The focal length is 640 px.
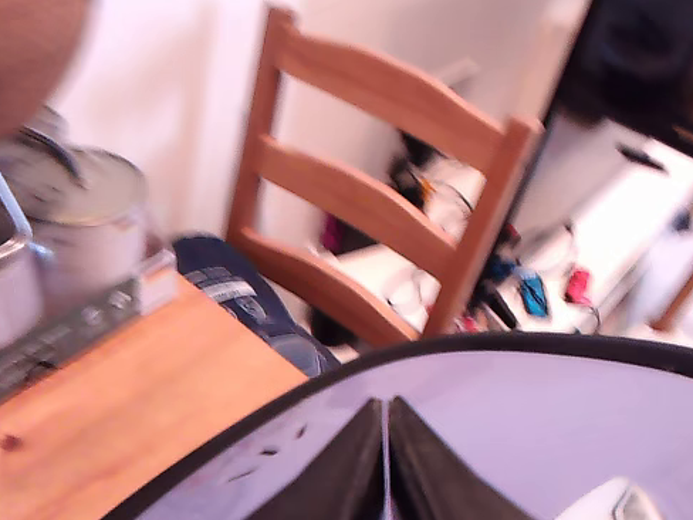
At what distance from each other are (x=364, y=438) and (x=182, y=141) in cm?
80.1

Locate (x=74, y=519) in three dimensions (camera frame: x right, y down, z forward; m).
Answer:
(-0.190, 0.181, 0.453)

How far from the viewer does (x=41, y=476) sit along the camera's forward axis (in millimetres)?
473

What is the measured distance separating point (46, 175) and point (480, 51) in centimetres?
113.1

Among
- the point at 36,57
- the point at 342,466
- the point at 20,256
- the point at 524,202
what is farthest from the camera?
the point at 524,202

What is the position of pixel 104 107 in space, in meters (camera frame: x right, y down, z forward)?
(-0.271, -0.171, 0.732)

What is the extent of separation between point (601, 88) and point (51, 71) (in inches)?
32.38

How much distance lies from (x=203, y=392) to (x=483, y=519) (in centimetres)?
49.3

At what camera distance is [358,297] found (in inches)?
32.93

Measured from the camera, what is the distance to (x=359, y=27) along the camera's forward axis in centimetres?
103.3

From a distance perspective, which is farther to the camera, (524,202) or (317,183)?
(524,202)

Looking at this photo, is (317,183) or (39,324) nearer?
(39,324)

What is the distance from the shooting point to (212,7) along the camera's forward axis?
776mm

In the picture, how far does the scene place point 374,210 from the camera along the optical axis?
775mm

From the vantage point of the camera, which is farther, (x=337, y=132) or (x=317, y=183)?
(x=337, y=132)

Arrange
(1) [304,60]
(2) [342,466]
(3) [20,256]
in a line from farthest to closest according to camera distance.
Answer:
(1) [304,60] → (3) [20,256] → (2) [342,466]

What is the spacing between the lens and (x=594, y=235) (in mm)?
1473

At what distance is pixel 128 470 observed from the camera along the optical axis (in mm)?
487

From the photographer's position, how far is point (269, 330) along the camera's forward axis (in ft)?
2.368

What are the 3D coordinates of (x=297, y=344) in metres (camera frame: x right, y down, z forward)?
(-0.055, 0.096, 0.724)

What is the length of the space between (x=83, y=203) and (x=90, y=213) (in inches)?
0.55

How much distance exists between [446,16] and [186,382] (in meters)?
0.945

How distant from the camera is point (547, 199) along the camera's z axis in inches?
44.23
